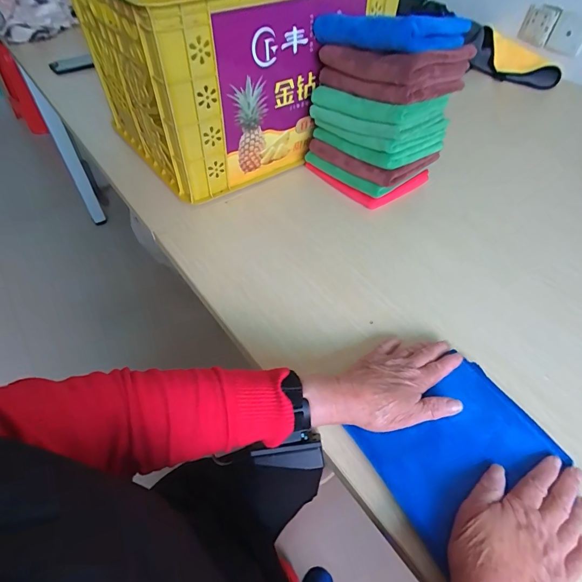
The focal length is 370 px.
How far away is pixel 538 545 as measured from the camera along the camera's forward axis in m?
0.30

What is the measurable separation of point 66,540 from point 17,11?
6.991ft

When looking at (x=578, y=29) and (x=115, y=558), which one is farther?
(x=578, y=29)

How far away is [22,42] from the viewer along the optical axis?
1.50 m

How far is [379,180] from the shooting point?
2.038 feet

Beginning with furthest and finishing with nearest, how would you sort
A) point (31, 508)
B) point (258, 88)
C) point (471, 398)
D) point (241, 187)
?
point (241, 187) > point (258, 88) > point (471, 398) > point (31, 508)

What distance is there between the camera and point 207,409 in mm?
317

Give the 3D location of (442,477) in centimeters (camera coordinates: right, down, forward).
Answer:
(14.3, 17.5, 35.1)

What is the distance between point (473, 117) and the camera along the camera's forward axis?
121.3 cm

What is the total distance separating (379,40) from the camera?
21.53 inches

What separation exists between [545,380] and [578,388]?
3.5 centimetres

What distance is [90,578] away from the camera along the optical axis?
154 mm

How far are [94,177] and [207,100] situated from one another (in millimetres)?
1722

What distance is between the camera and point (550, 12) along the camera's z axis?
1.15 m

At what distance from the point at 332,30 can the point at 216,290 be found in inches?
17.65

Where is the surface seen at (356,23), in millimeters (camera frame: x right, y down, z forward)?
(98, -404, 563)

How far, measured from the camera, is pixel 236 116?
1.986 ft

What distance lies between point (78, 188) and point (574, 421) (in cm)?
220.1

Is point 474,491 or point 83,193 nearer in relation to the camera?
point 474,491

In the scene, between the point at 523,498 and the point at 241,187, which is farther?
the point at 241,187

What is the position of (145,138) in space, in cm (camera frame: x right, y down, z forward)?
(-29.4, -30.8, 75.3)

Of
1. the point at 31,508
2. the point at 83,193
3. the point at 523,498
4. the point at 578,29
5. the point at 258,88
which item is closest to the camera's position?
the point at 31,508

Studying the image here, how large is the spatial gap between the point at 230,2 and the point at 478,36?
3.621 feet
